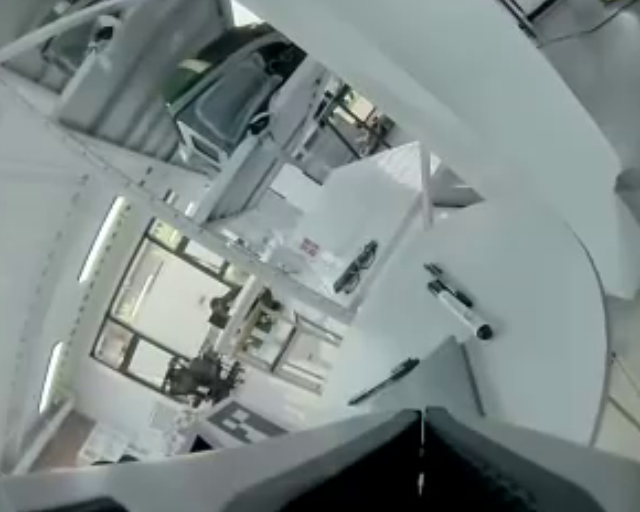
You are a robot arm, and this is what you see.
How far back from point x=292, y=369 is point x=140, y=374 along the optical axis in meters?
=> Approximately 2.68 meters.
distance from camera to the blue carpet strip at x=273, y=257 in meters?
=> I don't see any blue carpet strip in this image.
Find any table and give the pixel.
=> x=555, y=272
